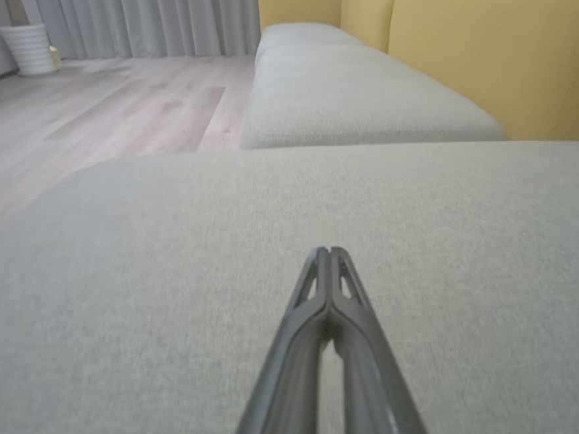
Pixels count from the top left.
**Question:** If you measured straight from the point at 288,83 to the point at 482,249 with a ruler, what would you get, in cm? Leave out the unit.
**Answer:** 72.4

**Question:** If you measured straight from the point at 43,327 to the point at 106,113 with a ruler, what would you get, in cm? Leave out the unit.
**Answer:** 197.4

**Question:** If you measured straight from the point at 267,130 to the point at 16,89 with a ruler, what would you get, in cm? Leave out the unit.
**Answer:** 272.6

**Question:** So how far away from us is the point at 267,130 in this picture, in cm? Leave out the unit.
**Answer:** 64.1

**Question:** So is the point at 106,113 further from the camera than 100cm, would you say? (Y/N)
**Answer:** Y.

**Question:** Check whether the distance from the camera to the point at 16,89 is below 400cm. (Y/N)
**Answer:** Y.

